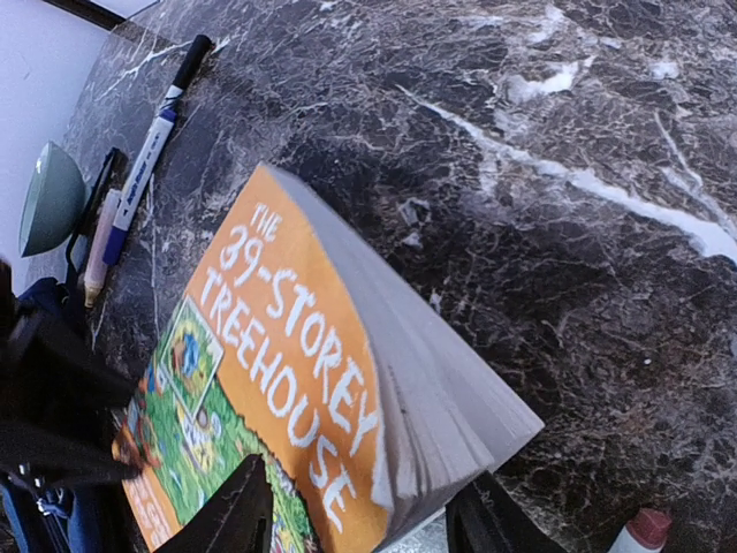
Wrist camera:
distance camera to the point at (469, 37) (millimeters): 124
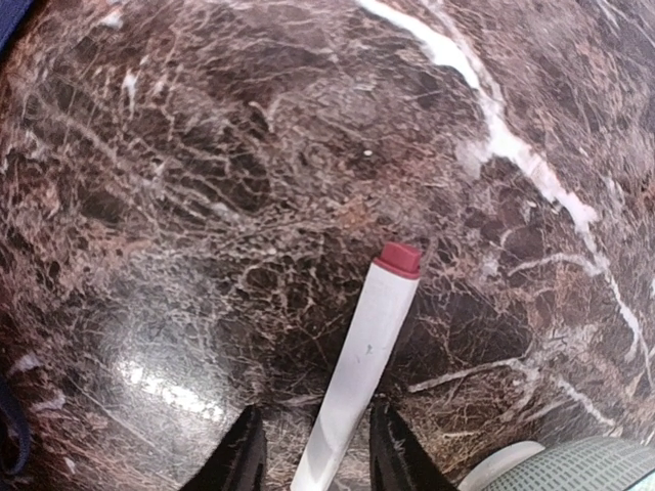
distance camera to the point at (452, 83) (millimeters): 84
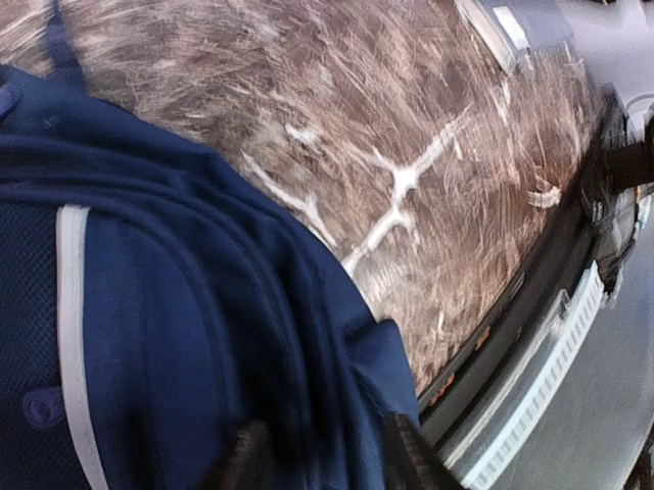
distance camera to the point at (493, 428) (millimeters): 220
